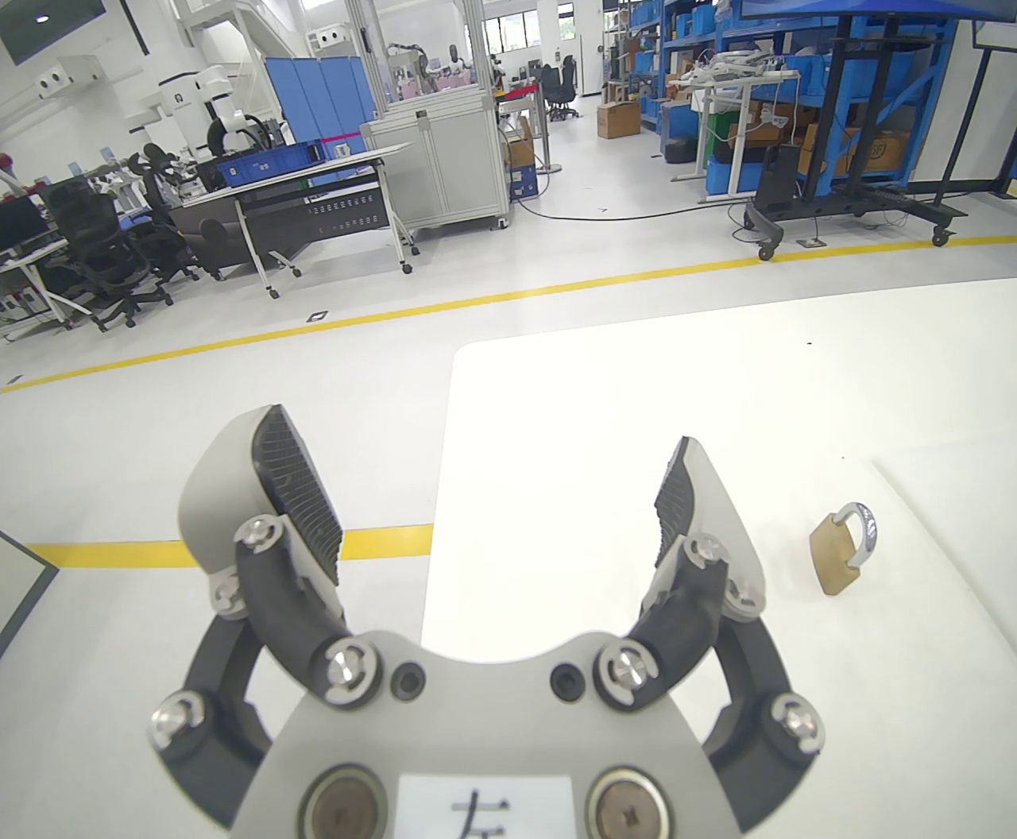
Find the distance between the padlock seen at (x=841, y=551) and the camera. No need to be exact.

231 mm

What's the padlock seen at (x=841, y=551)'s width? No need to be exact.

36 mm

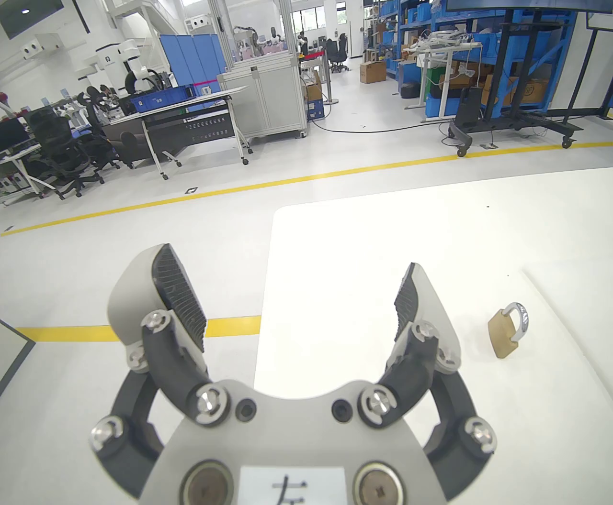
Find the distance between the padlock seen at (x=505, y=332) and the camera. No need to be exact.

232 mm

